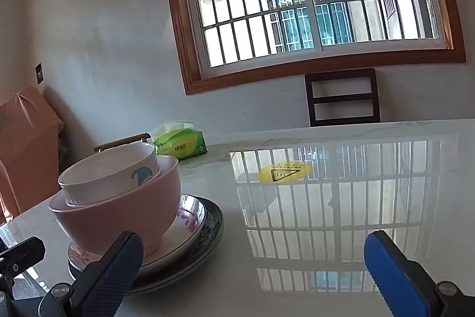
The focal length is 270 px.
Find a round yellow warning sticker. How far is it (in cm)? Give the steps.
Pixel: (287, 172)
Edges: (258, 177), (312, 167)
Size in pixels = sqrt((312 - 258)**2 + (177 - 167)**2) = 55 px
Physical size ~ 10.1 cm
Distance from the camera = focal length * physical size / size in pixels = 270 * 10.1 / 55 = 49.6 cm
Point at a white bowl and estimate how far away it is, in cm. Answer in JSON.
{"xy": [134, 168], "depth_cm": 21.5}
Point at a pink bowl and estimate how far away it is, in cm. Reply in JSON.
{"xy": [146, 210], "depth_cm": 20.5}
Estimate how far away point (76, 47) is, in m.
1.690
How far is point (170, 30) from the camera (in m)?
1.396
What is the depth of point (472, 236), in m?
0.198
